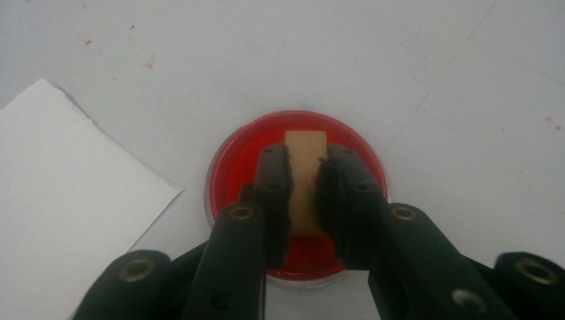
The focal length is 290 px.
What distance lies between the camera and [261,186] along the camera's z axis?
0.258 ft

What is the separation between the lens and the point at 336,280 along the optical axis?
122mm

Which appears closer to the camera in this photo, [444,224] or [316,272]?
[316,272]

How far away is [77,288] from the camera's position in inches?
4.62

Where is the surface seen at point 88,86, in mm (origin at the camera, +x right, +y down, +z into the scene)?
(-108, -41, 161)

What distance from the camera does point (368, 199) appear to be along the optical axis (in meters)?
0.075

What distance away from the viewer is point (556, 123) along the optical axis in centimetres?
16.0

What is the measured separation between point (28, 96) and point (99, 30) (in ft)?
0.189

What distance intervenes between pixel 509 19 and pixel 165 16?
0.753 ft

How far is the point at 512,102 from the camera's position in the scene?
0.543 feet

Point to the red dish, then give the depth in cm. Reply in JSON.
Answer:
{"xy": [232, 171], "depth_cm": 12.7}

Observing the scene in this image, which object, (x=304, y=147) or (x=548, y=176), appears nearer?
(x=304, y=147)

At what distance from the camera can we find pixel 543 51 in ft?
0.601

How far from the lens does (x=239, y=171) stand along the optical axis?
128 mm

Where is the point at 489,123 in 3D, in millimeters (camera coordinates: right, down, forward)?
(115, -20, 159)

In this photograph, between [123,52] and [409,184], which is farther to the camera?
[123,52]

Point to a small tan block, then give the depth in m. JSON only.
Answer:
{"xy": [305, 175], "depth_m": 0.097}

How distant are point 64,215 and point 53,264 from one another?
21mm

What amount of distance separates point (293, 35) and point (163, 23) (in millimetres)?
84
